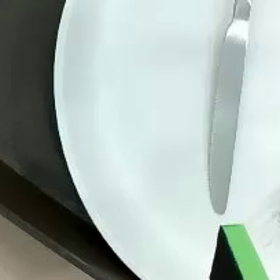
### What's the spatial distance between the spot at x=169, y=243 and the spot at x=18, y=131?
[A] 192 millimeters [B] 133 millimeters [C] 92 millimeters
C

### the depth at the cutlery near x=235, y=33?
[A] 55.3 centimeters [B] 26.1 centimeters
B

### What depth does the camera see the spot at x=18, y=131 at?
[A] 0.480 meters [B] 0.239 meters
B

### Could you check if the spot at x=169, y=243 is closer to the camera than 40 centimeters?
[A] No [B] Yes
B

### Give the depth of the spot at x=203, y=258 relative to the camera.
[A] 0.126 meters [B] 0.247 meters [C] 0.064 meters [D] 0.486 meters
B

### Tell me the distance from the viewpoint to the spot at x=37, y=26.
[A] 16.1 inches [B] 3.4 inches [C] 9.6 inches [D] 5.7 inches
C

